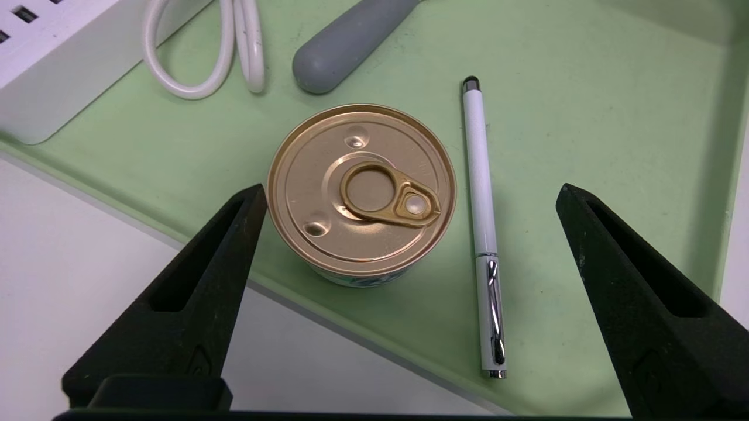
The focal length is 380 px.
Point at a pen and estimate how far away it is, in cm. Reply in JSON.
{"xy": [480, 175], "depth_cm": 17.0}
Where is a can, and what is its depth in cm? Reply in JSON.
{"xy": [361, 187], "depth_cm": 13.6}
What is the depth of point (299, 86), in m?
0.19
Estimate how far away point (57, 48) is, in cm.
15.8
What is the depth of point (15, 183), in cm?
17.1
